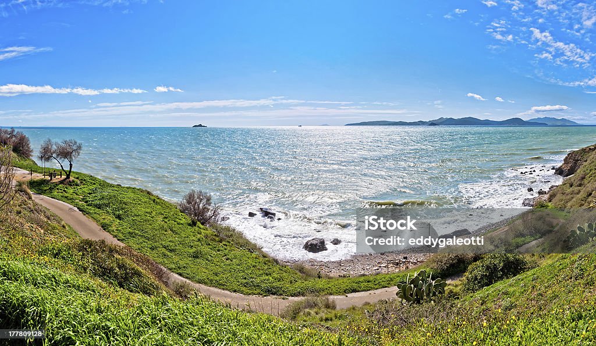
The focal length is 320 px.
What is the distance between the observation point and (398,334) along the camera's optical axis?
6.75 meters

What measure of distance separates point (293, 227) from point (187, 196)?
1068cm

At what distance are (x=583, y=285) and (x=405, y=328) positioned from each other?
425 centimetres

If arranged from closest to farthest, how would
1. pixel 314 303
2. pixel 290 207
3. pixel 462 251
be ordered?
pixel 314 303, pixel 462 251, pixel 290 207

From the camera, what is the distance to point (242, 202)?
40.1 meters

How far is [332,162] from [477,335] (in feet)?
216

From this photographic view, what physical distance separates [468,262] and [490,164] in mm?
52383

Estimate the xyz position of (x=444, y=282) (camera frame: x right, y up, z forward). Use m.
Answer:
(5.67, -4.24, 12.51)

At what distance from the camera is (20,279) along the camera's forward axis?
5.35 metres

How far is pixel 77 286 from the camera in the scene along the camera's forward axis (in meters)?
5.99

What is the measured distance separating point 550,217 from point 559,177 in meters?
32.9

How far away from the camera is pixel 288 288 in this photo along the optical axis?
16.1 m

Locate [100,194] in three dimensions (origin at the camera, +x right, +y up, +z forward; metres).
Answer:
(-17.50, -1.91, 28.66)

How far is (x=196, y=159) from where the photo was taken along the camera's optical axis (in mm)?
76312

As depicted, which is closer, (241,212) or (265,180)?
(241,212)

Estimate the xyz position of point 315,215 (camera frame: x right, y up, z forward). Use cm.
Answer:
(186, -459, 3488)

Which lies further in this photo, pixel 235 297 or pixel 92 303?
pixel 235 297

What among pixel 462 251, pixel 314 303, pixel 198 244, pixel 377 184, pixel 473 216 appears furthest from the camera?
pixel 377 184

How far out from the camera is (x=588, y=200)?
2273 centimetres

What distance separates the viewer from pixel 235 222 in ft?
110

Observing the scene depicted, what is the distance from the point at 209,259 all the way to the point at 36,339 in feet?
51.7

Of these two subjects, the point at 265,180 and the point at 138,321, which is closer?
the point at 138,321

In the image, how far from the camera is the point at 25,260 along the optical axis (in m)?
6.45
